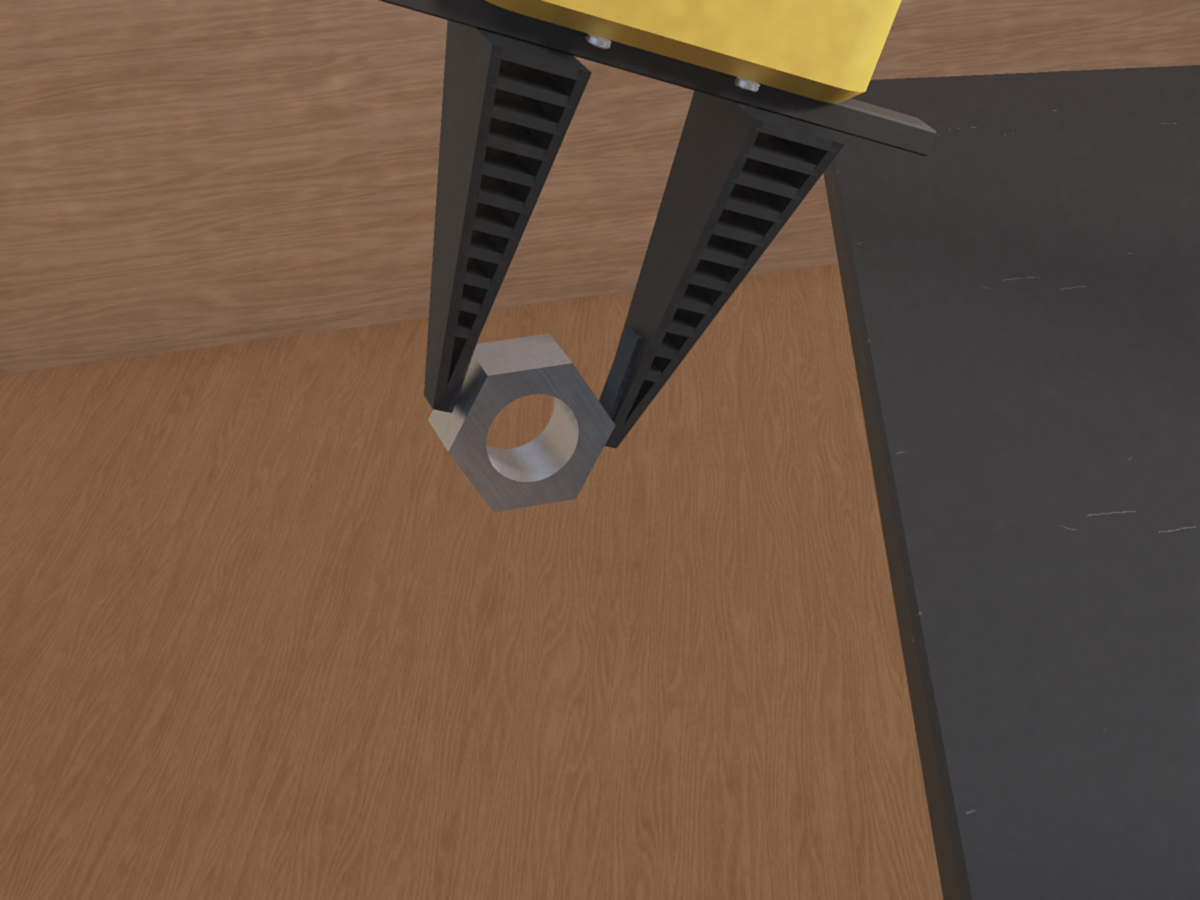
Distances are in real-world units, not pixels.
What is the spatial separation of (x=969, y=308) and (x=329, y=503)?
164.0 cm

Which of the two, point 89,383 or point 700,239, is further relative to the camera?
point 89,383

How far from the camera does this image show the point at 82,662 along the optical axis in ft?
7.02

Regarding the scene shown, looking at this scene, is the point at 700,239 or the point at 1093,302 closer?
the point at 700,239

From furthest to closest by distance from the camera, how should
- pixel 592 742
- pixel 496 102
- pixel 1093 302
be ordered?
pixel 592 742 → pixel 1093 302 → pixel 496 102

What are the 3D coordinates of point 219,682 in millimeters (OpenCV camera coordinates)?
(-316, 193, 2089)

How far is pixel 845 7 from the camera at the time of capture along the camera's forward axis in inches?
19.96

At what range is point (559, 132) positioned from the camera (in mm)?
498

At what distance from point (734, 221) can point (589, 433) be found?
5.4 centimetres

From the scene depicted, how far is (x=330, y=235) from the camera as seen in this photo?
288.5 cm

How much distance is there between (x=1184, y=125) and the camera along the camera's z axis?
1049 mm

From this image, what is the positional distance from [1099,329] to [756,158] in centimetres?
33.3

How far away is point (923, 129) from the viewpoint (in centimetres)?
53.5

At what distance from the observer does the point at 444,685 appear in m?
2.06

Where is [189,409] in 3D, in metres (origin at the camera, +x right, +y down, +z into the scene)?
(-0.442, -0.044, 2.704)

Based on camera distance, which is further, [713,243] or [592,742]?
[592,742]

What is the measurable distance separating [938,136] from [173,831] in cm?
101.8

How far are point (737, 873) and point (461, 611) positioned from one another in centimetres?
50.4

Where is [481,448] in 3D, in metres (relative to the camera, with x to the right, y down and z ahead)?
(-0.025, 0.000, 0.529)

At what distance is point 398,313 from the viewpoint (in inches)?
115.68

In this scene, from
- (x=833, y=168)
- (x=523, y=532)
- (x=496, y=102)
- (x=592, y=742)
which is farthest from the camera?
(x=523, y=532)

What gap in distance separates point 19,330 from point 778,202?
2411 mm

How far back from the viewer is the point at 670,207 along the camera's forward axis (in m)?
0.54
